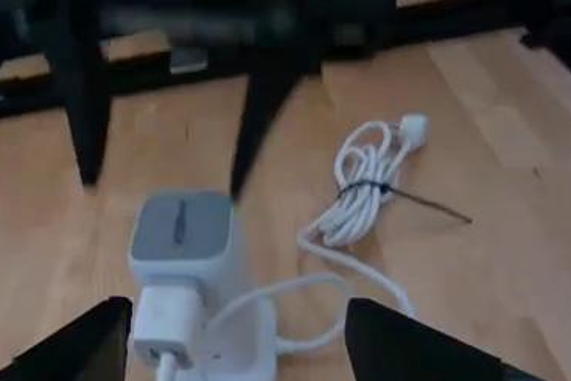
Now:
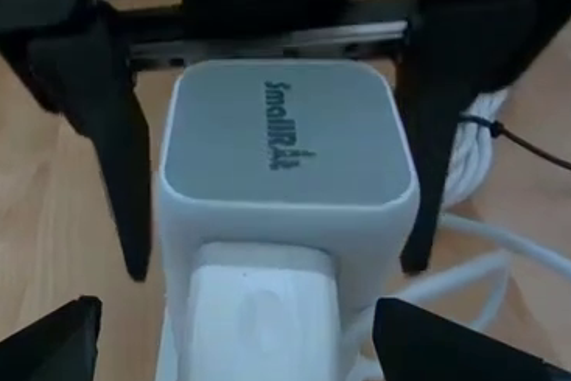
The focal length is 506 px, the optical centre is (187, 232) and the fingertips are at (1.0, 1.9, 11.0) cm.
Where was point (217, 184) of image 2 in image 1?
[149, 256]
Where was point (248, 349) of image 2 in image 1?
[158, 320]
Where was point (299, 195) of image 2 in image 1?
[183, 255]
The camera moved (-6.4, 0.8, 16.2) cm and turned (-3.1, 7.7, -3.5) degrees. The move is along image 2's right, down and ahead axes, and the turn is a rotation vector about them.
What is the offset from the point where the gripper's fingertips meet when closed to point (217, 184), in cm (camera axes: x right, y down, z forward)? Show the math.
Match in image 1: (149, 256)
Lens distortion: small
Without the rotation = (149, 256) rotated by (3.1, -7.7, 3.5) degrees = (79, 224)
Parallax in x = 79 - 217 = -138 px
Pixels from centre = 79 - 187 = -108 px
Depth = (focal length · move right - pixels from centre · move ahead) / parallax = (506 · (-6.4) - (-108) · 16.2) / (-138) = (-3238.4 - (-1749.6)) / (-138) = -1488.8 / (-138) = 10.8 cm
Right of the camera = (x - centre x) · depth / focal length = (217 - 187) · 10.8 / 506 = 0.6 cm
Down from the camera = (y - centre y) · depth / focal length = (184 - 232) · 10.8 / 506 = -1.0 cm
From the fingertips = (right, down, depth) - fingertips = (0.6, -1.0, 10.8) - (1.0, 1.9, 11.0) = (-0.4, -2.9, -0.2) cm
Between the fingers? no
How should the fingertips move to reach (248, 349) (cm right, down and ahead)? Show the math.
Match in image 1: (158, 320)
Lens distortion: small
Without the rotation = (158, 320) rotated by (3.1, -7.7, 3.5) degrees = (85, 289)
Parallax in x = 85 - 248 = -163 px
Pixels from centre = 85 - 187 = -102 px
Depth = (focal length · move right - pixels from centre · move ahead) / parallax = (506 · (-6.4) - (-102) · 16.2) / (-163) = (-3238.4 - (-1652.4)) / (-163) = -1586 / (-163) = 9.7 cm
Right of the camera = (x - centre x) · depth / focal length = (248 - 187) · 9.7 / 506 = 1.2 cm
Down from the camera = (y - centre y) · depth / focal length = (349 - 232) · 9.7 / 506 = 2.2 cm
From the fingertips = (right, down, depth) - fingertips = (1.2, 2.2, 9.7) - (1.0, 1.9, 11.0) = (0.2, 0.3, -1.3) cm
Between the fingers? yes
